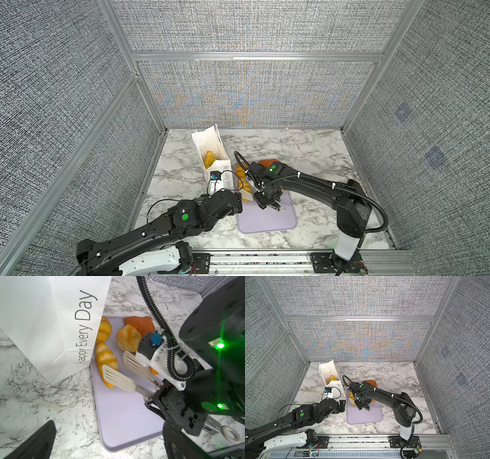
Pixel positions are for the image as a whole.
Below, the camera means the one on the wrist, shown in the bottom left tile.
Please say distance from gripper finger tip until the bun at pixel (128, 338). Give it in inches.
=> 11.2 inches away.
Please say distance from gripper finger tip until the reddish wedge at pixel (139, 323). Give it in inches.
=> 14.1 inches away.
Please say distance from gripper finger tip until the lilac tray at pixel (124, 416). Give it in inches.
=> 9.1 inches away.
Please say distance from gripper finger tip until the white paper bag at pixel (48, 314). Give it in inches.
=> 4.6 inches away.
